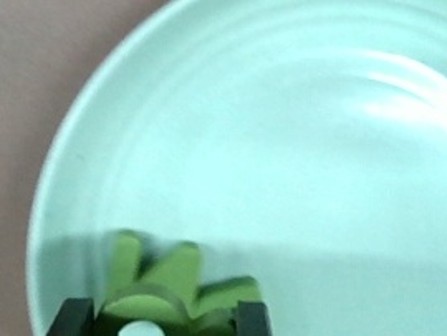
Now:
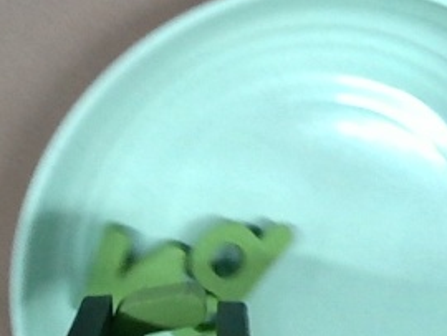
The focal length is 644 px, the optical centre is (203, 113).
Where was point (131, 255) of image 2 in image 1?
[146, 259]
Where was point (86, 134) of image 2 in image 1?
[84, 144]
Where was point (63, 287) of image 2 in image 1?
hidden
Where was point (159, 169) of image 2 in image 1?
[165, 170]
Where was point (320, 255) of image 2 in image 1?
[343, 237]
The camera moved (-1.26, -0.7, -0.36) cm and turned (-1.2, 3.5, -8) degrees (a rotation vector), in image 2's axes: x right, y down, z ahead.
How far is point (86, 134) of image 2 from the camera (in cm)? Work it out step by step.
In image 1: (84, 144)
Lens distortion: small
Without the rotation = (84, 144) rotated by (1.2, -3.5, 8) degrees = (41, 111)
Shift in x = 41 − 86 = -45 px
Pixels from centre = 41 − 203 = -162 px
Depth = (focal length × move right − pixels from centre × move ahead) ÷ shift = (644 × (-1.26) − (-162) × (-0.36)) ÷ (-45) = (-811.44 − 58.32) ÷ (-45) = -869.76 ÷ (-45) = 19.3 cm
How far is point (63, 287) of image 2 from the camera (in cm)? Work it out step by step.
In image 1: hidden, so can't triangulate
Estimated depth ≈ 20.5 cm
